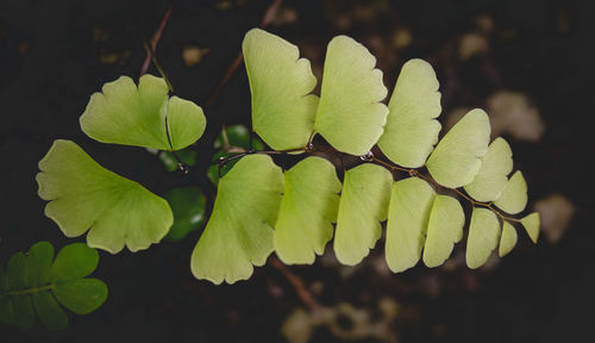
What's the span of the bright yellow-green leaf at (99, 201) along its longest direction? A rough figure will do.
25 mm.

For the log: distance between the bright yellow-green leaf at (99, 201) and the dark green leaf at (81, 294)? A rough figure will do.
20 mm.

